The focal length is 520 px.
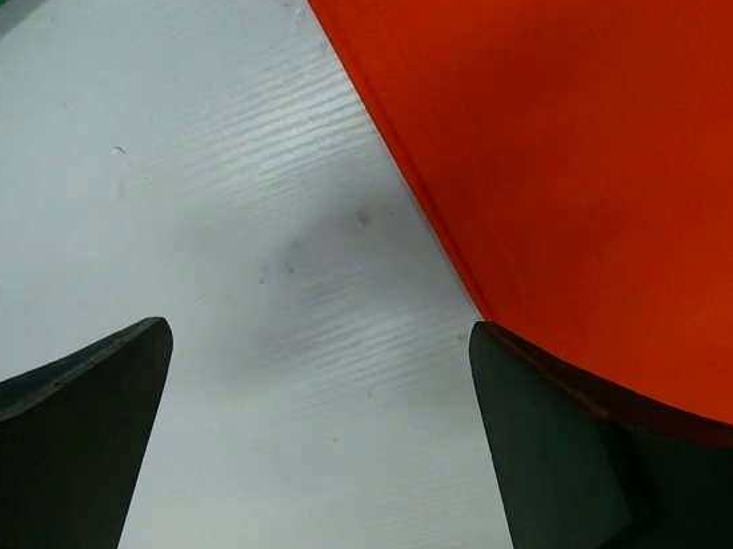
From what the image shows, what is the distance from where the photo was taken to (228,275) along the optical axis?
215 mm

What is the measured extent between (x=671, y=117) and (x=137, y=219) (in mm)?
203

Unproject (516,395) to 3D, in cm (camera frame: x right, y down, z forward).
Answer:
(3.2, 2.6, 11.4)

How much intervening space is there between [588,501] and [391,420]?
149 mm

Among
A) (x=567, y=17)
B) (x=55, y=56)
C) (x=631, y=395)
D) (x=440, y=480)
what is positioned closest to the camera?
(x=631, y=395)

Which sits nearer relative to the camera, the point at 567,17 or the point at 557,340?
the point at 567,17

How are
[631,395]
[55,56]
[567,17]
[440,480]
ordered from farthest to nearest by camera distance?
[440,480] → [55,56] → [567,17] → [631,395]

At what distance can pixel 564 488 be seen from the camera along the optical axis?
91 mm

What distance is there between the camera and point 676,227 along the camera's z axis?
19.1 cm

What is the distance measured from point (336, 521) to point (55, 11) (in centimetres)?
24.8

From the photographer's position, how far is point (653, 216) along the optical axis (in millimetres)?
190

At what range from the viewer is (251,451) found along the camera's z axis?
0.24 meters

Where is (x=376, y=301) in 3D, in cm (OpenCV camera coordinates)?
(0.4, 1.1, 21.2)

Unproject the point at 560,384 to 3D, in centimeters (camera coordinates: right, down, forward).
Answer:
(3.5, 2.0, 9.6)

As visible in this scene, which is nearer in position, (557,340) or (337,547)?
(557,340)

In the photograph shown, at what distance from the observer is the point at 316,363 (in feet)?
0.73

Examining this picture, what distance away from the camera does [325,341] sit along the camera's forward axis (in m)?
0.22

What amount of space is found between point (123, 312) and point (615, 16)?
22.1 cm

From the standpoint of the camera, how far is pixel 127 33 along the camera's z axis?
0.624ft

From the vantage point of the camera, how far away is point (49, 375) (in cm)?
9.6

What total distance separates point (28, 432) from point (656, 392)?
0.697 ft

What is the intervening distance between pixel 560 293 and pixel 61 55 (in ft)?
0.70

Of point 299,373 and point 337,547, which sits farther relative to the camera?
point 337,547
